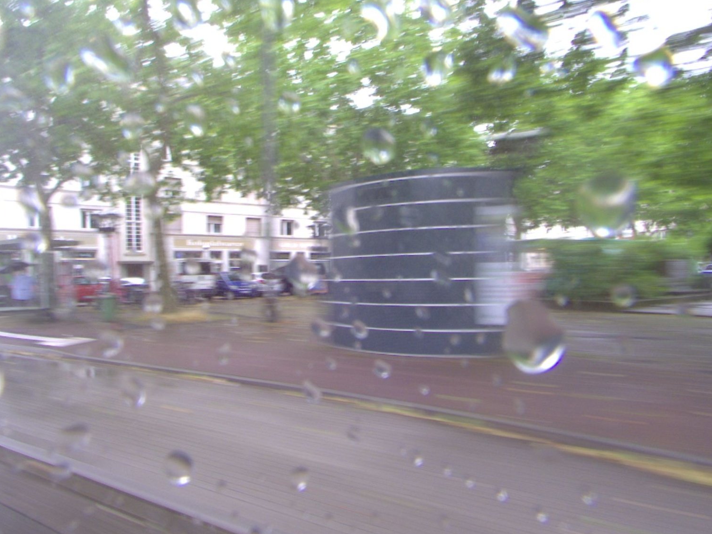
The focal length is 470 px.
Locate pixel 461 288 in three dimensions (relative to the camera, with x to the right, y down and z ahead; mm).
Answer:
(1529, 305, 6963)

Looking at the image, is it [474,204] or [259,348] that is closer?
[474,204]

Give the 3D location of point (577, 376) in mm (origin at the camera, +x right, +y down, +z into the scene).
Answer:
(2853, 1368, 6239)

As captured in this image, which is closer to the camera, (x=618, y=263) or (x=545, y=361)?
(x=545, y=361)

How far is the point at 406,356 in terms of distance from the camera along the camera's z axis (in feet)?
23.3

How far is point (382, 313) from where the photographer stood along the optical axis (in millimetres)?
7236

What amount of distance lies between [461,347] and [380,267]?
1.66 metres

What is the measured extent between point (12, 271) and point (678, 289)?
69.2ft

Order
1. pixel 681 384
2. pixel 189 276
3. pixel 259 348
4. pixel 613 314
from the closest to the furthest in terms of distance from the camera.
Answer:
pixel 681 384
pixel 259 348
pixel 613 314
pixel 189 276

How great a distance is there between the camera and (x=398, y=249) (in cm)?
714

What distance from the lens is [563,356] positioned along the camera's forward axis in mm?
7503

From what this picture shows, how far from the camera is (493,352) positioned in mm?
6998

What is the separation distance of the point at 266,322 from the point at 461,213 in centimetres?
705

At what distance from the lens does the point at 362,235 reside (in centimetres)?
748

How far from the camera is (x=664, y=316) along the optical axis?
12.5 metres

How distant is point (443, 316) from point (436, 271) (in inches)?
25.5

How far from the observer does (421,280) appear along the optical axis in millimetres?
7021

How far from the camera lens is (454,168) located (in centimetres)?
704

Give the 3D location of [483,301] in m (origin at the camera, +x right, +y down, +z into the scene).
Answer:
(1.84, 0.49, 6.95)

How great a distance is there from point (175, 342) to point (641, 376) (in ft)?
27.0

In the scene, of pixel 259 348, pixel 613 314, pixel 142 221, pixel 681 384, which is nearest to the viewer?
pixel 681 384

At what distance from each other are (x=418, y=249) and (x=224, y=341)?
4.85m

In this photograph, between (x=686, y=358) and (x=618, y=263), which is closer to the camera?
(x=686, y=358)
